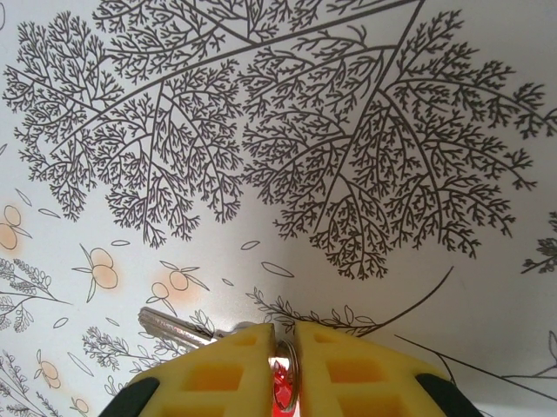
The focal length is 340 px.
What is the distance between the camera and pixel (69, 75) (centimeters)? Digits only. 10
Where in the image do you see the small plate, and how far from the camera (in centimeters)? not in frame
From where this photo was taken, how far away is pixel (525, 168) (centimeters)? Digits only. 6
